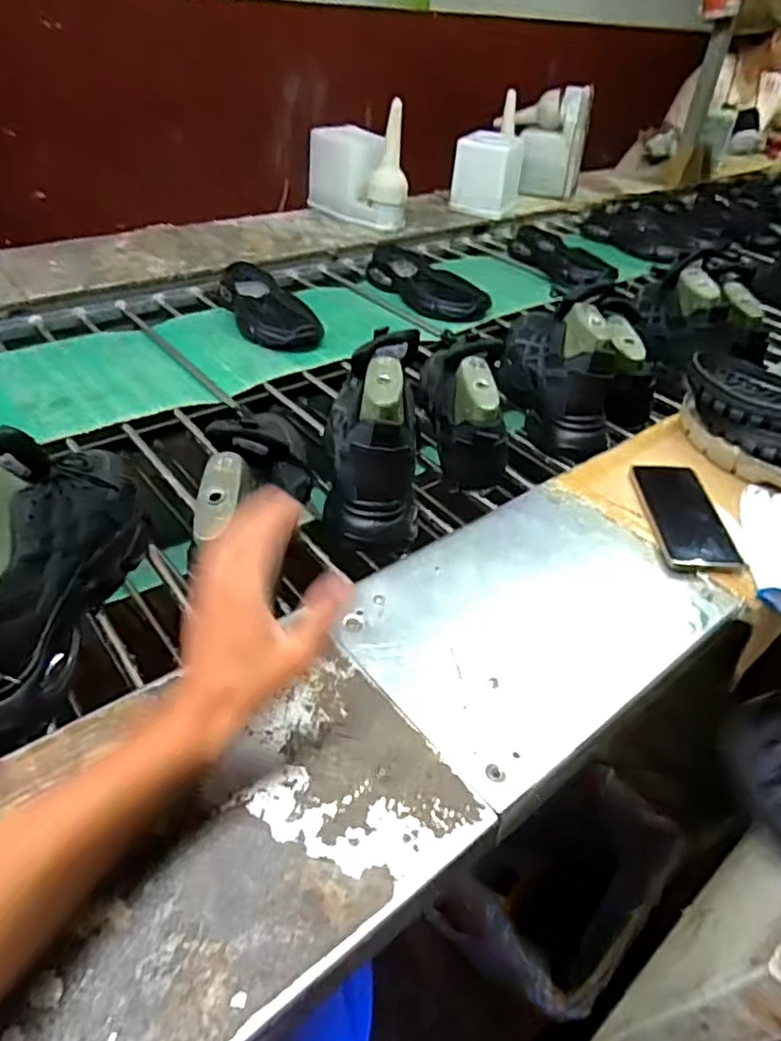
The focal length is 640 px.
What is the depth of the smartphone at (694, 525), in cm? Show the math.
Opposite edges: (653, 465), (710, 571)
True span across the view ~ 13.0 cm
Span in the image = sqrt((710 - 653)**2 + (571 - 465)**2) = 120 px
Distance from the camera = focal length * true span / span in the image = 640 * 13.0 / 120 = 69.3 cm
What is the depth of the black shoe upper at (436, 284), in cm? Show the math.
Opposite edges: (372, 253), (480, 319)
True span across the view ~ 25.3 cm
Span in the image = sqrt((480 - 372)**2 + (319 - 253)**2) = 127 px
Distance from the camera = focal length * true span / span in the image = 640 * 25.3 / 127 = 127.5 cm
